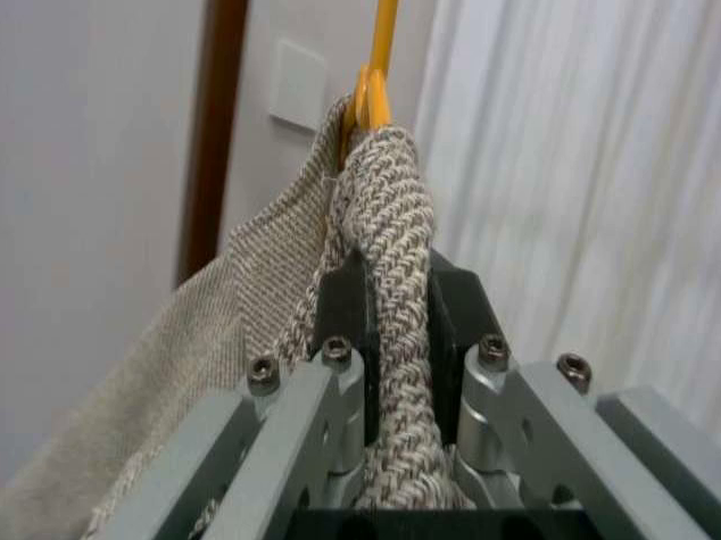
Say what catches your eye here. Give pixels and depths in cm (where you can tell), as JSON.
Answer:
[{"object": "orange hanger", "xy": [376, 65]}, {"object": "knit fabric", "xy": [389, 224], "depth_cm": 12.5}]

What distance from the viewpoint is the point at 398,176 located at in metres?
0.133

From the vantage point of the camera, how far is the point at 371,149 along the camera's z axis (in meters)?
0.139

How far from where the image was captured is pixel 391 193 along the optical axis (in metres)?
0.130

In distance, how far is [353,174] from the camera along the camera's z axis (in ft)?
0.466

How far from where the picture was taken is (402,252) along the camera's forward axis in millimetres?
121

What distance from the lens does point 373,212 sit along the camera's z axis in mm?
128

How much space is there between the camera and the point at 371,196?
13.1 centimetres

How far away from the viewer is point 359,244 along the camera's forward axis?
0.128m
